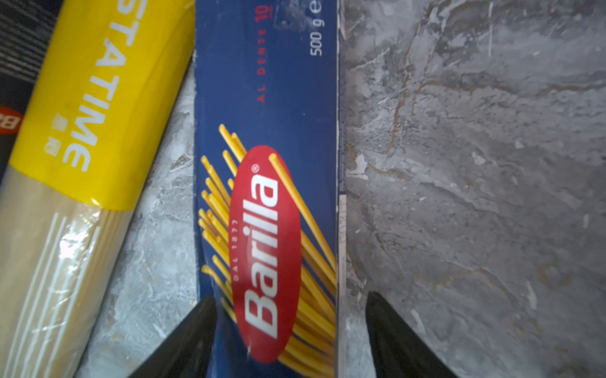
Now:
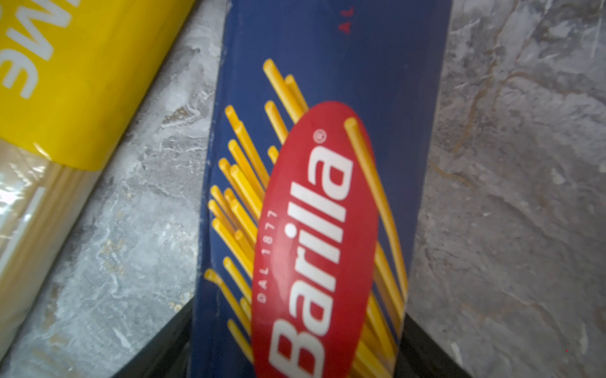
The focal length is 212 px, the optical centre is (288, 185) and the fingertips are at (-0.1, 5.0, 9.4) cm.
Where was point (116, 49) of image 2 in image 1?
[133, 129]
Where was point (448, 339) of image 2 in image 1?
[407, 307]
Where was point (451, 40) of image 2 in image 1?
[369, 69]
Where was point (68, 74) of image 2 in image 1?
[106, 151]
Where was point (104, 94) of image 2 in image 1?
[129, 159]
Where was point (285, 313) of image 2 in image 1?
[250, 285]
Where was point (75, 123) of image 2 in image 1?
[114, 181]
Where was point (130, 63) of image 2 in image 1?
[143, 135]
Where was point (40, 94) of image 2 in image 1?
[92, 167]
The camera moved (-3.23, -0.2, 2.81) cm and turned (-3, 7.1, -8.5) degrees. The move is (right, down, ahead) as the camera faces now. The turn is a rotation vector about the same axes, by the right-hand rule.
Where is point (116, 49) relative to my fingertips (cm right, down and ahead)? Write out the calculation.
In image 1: (133, 129)
Lens distortion: small, but non-square pixels can throw off triangulation
Depth ≈ 7.9 cm
Right of the camera ≈ -6.4 cm
Down from the camera ≈ -4.8 cm
From the fingertips = (right, down, depth) − fingertips = (-6.4, -4.8, 7.9) − (-0.1, 5.0, 9.4) = (-6.3, -9.8, -1.5) cm
If I closed now, would that point be between the fingertips? no
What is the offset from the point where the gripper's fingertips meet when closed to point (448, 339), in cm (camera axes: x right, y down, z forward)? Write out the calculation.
In image 1: (407, 307)
Lens distortion: small
With the camera's turn undone = (407, 307) rotated by (3, -7.1, 8.5) degrees = (355, 300)
Parallax in x = 355 − 448 = -93 px
Pixels from centre = 355 − 288 = 67 px
Depth = (focal length × move right − pixels from centre × move ahead) / parallax = (212 × (-3.23) − 67 × 2.81) / (-93) = (-684.76 − 188.27) / (-93) = -873.03 / (-93) = 9.4 cm
Right of the camera ≈ 7.1 cm
Down from the camera ≈ 6.4 cm
From the fingertips = (right, down, depth) − fingertips = (7.1, 6.4, 9.4) − (-0.1, 5.0, 9.4) = (7.2, 1.4, 0.0) cm
If I closed now, would that point be between the fingertips? no
